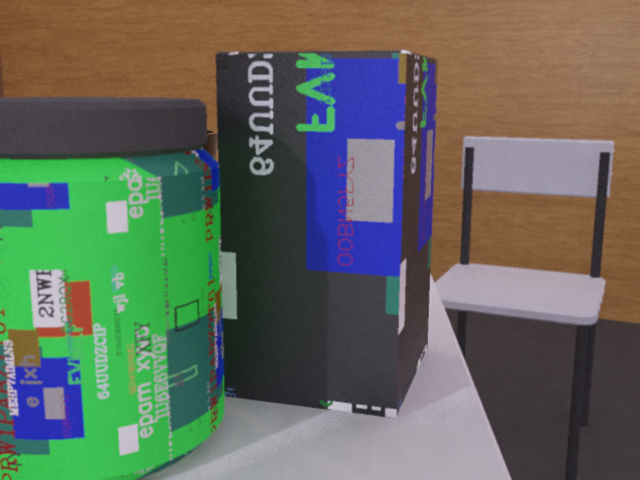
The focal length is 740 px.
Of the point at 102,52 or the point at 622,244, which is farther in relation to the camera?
the point at 102,52

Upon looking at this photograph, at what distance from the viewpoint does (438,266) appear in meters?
3.521

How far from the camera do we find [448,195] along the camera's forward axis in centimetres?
343.8

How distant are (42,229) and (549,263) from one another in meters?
3.309

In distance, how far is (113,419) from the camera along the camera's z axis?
0.204 meters

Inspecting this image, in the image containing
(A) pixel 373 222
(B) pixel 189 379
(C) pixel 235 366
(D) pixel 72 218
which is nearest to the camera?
(D) pixel 72 218

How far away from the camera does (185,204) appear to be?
8.21 inches

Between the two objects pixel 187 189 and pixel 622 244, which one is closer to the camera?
pixel 187 189

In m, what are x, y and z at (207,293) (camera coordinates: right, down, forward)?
(-0.034, 0.016, 0.223)

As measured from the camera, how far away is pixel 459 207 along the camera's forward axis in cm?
342.8

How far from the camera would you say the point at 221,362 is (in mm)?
240

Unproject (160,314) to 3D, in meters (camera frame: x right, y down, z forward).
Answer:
(-0.044, 0.021, 0.207)

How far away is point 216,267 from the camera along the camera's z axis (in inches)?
9.05

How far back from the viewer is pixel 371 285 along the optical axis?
0.250 metres

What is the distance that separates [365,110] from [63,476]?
141mm

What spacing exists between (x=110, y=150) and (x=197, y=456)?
0.100 metres

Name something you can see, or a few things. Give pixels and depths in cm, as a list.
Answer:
- box [325,225]: 25.0 cm

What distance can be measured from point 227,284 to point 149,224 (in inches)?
2.74
